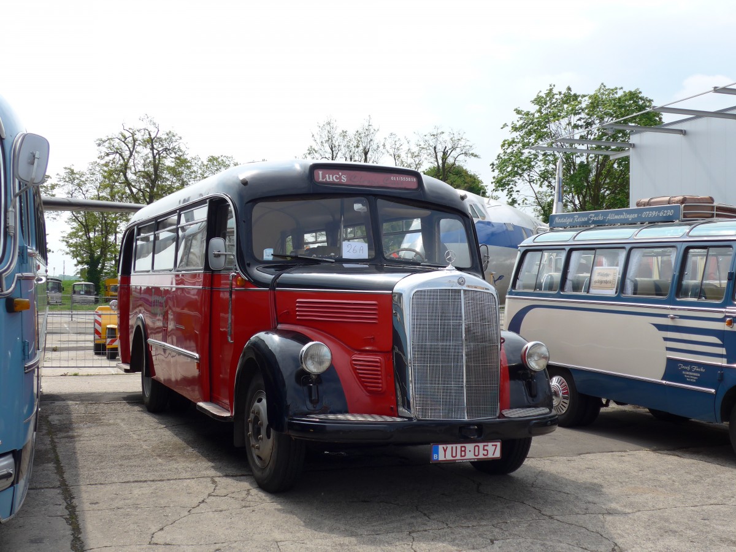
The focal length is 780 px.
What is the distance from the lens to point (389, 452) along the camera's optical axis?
783 centimetres

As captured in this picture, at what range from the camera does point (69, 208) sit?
16.3m

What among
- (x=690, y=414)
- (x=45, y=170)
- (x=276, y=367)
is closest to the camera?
(x=45, y=170)

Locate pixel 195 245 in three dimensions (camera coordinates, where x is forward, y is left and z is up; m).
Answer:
(8.23, 1.82, 0.33)

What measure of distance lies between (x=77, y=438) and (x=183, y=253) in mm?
2303

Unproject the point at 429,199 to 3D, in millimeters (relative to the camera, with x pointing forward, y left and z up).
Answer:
(7461, -590, 731)

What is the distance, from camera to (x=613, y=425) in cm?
1017

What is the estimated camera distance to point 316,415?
563 centimetres

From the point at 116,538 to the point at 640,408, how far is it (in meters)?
8.94

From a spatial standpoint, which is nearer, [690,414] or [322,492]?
[322,492]

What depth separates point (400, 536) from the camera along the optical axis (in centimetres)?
521

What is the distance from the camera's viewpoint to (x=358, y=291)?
20.1 ft

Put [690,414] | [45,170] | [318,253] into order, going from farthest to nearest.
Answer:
[690,414] > [318,253] > [45,170]

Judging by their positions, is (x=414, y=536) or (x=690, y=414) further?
(x=690, y=414)

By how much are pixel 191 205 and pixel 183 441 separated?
255 centimetres

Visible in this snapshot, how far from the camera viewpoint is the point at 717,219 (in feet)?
27.9

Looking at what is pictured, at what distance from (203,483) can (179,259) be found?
3083 mm

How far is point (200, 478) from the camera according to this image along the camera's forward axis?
6.73m

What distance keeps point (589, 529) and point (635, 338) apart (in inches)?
154

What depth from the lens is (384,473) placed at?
696 cm

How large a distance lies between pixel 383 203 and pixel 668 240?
11.8 ft

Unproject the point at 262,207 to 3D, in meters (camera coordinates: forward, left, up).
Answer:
(7.03, 0.95, 0.62)
